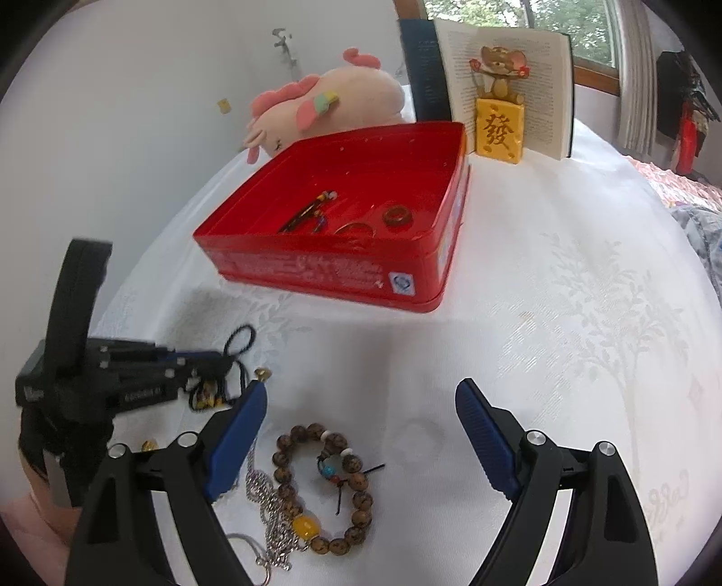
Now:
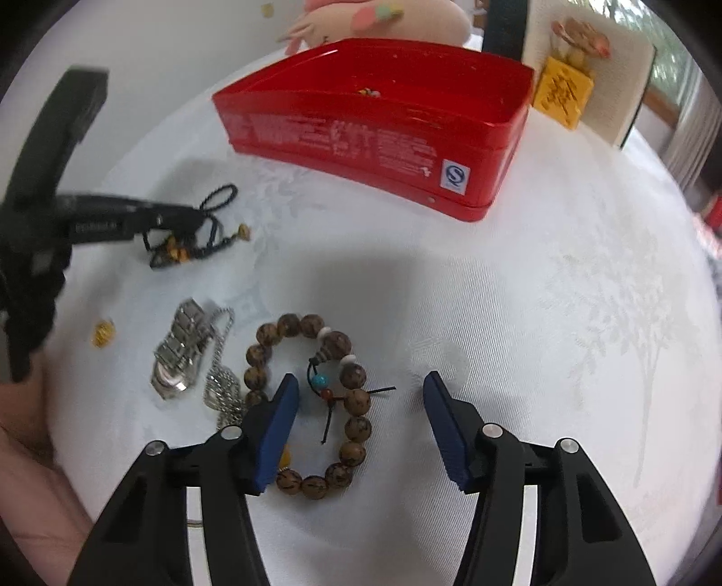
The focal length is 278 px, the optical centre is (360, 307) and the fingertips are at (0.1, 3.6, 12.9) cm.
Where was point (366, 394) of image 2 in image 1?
[363, 475]
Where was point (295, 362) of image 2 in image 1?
[308, 459]
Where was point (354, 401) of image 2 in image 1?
[354, 482]
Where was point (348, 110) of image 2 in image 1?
[304, 247]
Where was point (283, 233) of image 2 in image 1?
[280, 358]
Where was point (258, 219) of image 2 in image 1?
[259, 348]
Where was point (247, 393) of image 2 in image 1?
[279, 487]
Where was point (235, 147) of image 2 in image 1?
[224, 277]
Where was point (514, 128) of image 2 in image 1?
[443, 219]
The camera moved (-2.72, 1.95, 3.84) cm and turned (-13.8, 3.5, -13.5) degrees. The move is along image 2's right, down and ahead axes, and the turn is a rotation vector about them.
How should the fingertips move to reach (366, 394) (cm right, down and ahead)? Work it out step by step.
Match in image 1: (363, 475)
Lens distortion: too large to triangulate
Depth by eye ≈ 11.2 cm
Right of the camera = (x − centre x) × depth / focal length = (366 − 360) × 11.2 / 278 = 0.2 cm
Down from the camera = (y − centre y) × depth / focal length = (394 − 307) × 11.2 / 278 = 3.5 cm
Offset = (right, down, depth) − fingertips = (0.2, 3.5, 11.2) − (0.1, 3.6, 12.9) = (0.1, -0.1, -1.7) cm
Is that point where the fingertips would close? yes
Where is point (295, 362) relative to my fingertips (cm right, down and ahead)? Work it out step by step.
Match in image 1: (308, 459)
Lens distortion: too large to triangulate
Depth by eye ≈ 12.9 cm
Right of the camera = (x − centre x) × depth / focal length = (295 − 360) × 12.9 / 278 = -3.0 cm
Down from the camera = (y − centre y) × depth / focal length = (362 − 307) × 12.9 / 278 = 2.6 cm
Offset = (right, down, depth) − fingertips = (-3.0, 2.6, 12.9) − (0.1, 3.6, 12.9) = (-3.1, -1.0, 0.0) cm
Is that point where the fingertips would close? maybe
